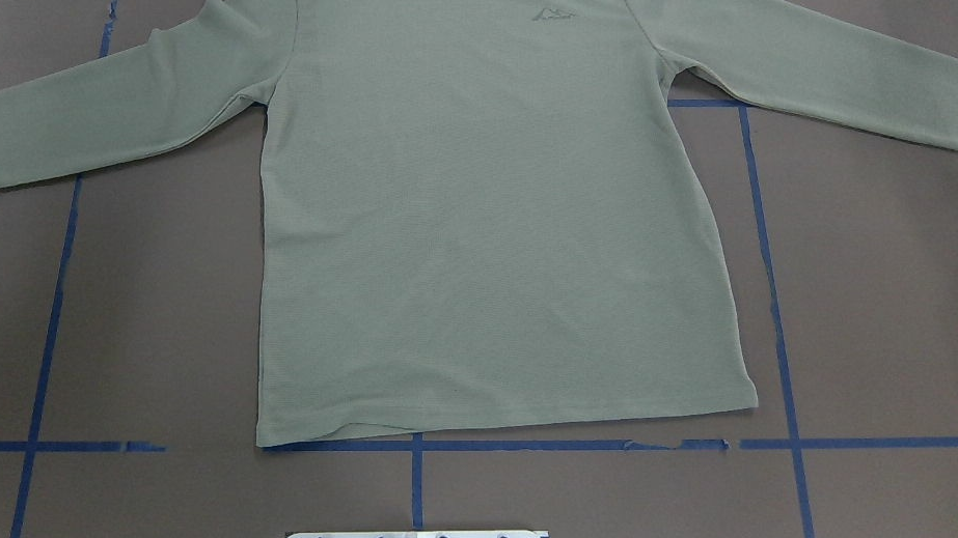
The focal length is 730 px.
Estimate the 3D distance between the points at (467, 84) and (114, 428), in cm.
55.6
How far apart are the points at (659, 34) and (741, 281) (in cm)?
32.8
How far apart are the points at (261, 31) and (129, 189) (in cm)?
25.3
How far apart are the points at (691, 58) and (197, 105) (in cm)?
61.7
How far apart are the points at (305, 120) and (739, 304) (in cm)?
54.9
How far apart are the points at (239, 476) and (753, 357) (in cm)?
56.0
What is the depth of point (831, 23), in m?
0.94
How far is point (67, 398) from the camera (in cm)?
76.8
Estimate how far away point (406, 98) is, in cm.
89.9
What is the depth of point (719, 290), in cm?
81.2
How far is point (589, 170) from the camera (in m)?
0.86
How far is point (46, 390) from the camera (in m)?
0.77
